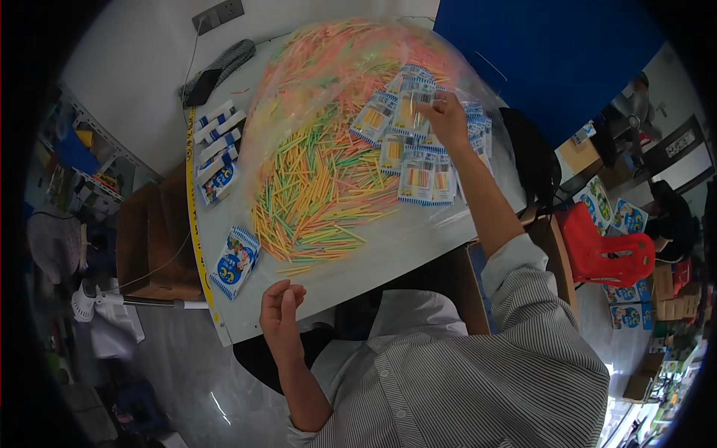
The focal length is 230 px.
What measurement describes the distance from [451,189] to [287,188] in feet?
1.02

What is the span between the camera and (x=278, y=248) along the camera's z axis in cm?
37.0

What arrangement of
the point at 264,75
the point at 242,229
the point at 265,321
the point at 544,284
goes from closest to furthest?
the point at 544,284 → the point at 265,321 → the point at 242,229 → the point at 264,75

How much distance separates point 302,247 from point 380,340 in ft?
0.74

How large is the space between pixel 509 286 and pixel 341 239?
273 millimetres

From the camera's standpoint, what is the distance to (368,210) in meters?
0.40

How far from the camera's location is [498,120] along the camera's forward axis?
42.4 centimetres

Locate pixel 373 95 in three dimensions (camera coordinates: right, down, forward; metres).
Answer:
(-0.002, -0.280, 0.405)

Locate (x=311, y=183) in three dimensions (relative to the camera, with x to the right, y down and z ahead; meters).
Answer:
(-0.116, -0.091, 0.403)

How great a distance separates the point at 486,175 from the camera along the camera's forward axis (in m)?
0.29

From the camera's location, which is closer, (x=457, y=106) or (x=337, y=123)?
(x=457, y=106)

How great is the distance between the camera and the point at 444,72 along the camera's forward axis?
407 mm

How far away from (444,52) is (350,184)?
39.9 centimetres

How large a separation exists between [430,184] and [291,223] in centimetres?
26.0

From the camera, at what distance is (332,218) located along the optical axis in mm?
393

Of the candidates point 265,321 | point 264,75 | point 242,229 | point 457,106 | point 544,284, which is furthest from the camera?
point 264,75

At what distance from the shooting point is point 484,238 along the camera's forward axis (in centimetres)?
32.3

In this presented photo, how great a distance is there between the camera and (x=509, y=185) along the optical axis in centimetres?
45.7

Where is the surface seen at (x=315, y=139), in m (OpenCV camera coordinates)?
(-0.121, -0.192, 0.430)

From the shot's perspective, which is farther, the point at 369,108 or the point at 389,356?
the point at 369,108

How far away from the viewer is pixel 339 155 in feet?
1.40

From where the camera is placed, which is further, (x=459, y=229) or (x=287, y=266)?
(x=459, y=229)

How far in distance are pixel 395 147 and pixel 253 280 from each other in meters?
0.35
